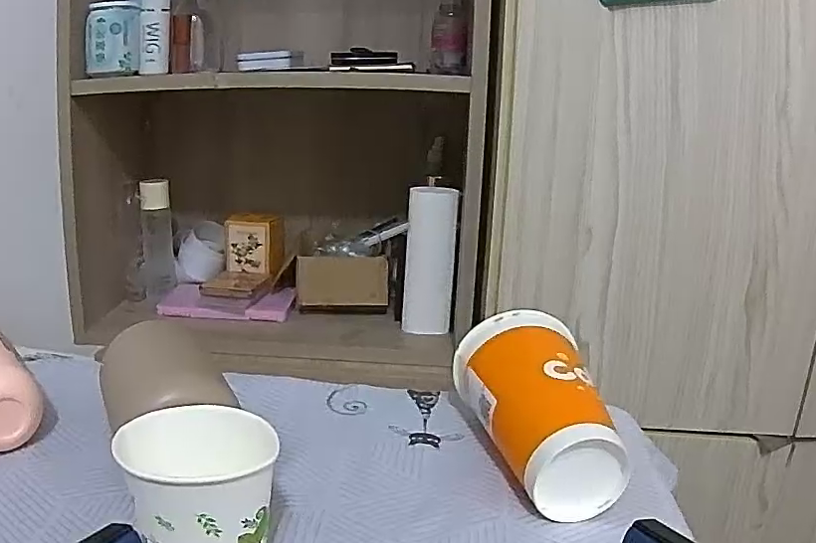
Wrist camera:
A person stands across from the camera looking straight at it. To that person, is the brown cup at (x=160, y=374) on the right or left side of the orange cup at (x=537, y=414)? Right
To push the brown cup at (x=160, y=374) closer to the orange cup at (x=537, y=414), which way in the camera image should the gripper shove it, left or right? Right
